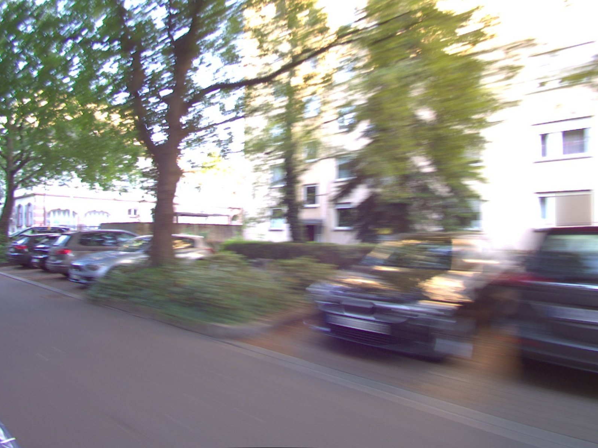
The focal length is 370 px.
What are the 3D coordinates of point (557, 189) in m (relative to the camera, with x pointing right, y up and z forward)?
(10.23, 1.33, 15.60)

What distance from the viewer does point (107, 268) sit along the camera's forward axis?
30.6 feet

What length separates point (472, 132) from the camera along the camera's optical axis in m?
7.36

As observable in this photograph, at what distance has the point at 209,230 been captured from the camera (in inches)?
857

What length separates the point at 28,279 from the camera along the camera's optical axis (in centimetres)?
1156

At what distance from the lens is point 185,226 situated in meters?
44.3

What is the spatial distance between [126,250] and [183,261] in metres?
3.01

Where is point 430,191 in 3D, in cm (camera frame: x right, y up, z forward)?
(440, 106, 1289)

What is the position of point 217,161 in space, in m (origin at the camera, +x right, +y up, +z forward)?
(-3.17, 2.36, 14.24)

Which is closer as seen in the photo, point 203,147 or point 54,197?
point 203,147

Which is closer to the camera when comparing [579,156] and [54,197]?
[579,156]

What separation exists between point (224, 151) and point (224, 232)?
12135 millimetres

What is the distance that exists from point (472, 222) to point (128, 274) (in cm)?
1162

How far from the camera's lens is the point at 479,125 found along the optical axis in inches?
279

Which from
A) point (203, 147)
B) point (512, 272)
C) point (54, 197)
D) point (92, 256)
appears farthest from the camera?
point (54, 197)

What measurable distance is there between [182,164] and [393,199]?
7.24 meters

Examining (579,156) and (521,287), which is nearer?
(521,287)

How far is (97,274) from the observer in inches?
360

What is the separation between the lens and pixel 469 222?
1391 cm

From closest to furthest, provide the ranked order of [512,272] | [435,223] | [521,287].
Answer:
1. [521,287]
2. [512,272]
3. [435,223]

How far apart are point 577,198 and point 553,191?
2.90ft

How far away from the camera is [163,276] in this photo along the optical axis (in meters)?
7.70

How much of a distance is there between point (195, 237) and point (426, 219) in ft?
25.8
